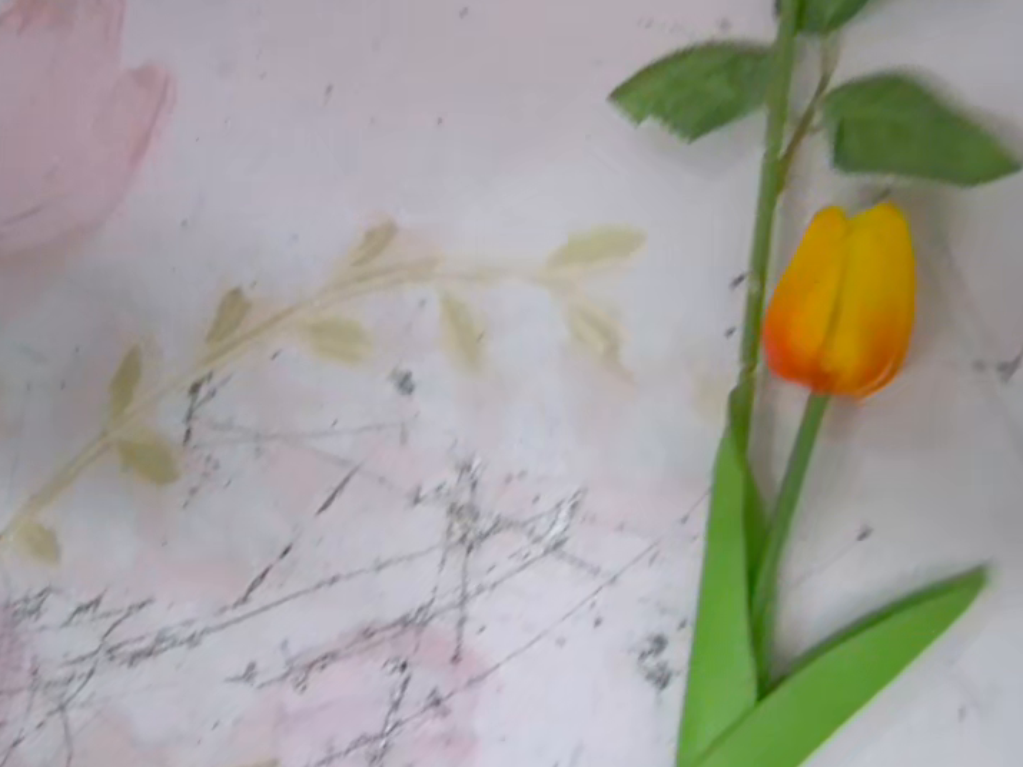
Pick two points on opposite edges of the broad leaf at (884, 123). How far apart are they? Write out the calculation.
Physical size ≈ 4.2 cm
Endpoints: (824, 116), (996, 137)
Size in pixels = √((996 − 824)² + (137 − 116)²) = 173 px
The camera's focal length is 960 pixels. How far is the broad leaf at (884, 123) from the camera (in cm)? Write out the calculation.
Distance = focal length × physical size ÷ size in pixels = 960 × 4.2 ÷ 173 = 23.3 cm
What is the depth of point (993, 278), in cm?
24.7
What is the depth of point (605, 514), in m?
0.271
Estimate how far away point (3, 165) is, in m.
0.372
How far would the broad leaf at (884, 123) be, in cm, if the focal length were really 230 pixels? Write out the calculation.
Distance = focal length × physical size ÷ size in pixels = 230 × 4.2 ÷ 173 = 5.6 cm
